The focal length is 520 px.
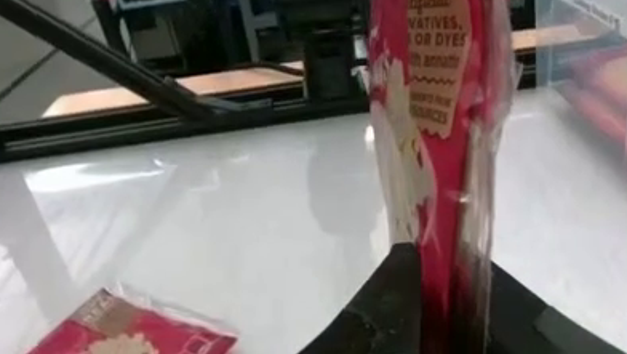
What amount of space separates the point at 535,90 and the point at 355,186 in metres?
0.24

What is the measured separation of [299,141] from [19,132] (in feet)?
1.00

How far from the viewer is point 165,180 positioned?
47.6cm

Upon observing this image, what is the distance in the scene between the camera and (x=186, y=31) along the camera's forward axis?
2566mm

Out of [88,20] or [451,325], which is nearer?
[451,325]

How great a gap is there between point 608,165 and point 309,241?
243 millimetres

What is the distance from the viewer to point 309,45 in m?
0.51

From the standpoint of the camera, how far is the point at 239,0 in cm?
258.5

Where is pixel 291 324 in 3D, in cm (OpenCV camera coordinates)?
(-1.2, 8.7, 31.0)

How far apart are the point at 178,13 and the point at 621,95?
2.40 meters

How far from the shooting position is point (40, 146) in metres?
0.54

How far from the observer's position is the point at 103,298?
0.33 m

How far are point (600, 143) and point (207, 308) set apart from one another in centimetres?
33.4

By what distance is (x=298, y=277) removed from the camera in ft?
1.13

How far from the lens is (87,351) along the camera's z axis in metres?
0.30

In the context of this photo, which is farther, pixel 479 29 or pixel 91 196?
pixel 91 196

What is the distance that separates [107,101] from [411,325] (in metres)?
0.63

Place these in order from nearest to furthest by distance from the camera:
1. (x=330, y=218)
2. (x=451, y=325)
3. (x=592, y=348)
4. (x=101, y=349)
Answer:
(x=592, y=348), (x=451, y=325), (x=101, y=349), (x=330, y=218)

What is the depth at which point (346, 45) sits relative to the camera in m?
0.51

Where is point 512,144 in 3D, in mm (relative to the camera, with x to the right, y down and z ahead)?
(175, -28, 437)

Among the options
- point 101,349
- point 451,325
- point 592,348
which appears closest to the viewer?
point 592,348

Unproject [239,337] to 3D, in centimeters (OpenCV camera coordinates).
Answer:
(-4.2, 9.3, 30.7)

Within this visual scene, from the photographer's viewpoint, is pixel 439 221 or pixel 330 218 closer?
pixel 439 221
